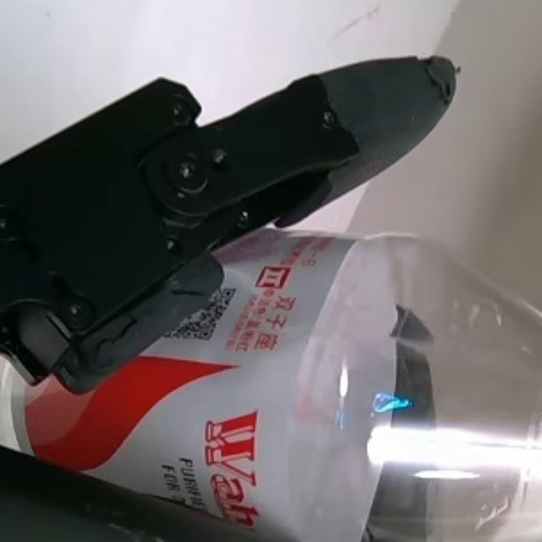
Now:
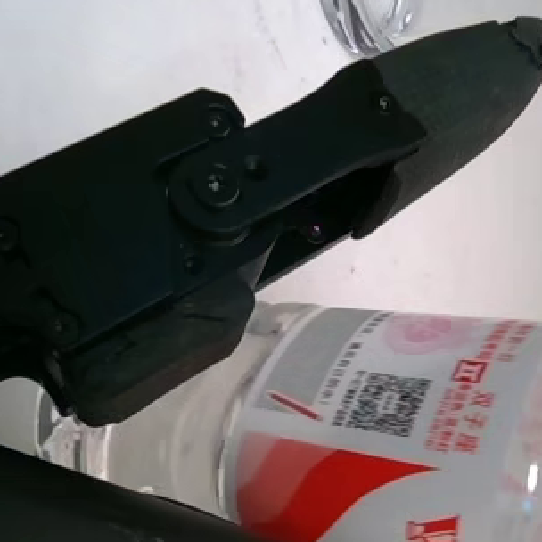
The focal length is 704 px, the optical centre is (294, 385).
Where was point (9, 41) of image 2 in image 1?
out of view
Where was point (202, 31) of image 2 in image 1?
out of view
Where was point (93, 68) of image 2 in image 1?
out of view
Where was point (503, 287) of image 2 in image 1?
[198, 79]
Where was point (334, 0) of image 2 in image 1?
out of view
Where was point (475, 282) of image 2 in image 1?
[145, 56]
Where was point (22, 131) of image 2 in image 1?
out of view
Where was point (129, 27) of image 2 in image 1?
out of view
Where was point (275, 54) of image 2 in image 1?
out of view
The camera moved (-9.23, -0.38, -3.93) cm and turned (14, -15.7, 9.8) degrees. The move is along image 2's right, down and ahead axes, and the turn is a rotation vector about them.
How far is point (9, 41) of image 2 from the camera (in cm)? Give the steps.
Match in image 1: out of view, so can't triangulate
Depth ≈ 13.8 cm
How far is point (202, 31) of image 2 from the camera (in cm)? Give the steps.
Match in image 1: out of view, so can't triangulate
Depth ≈ 18.1 cm
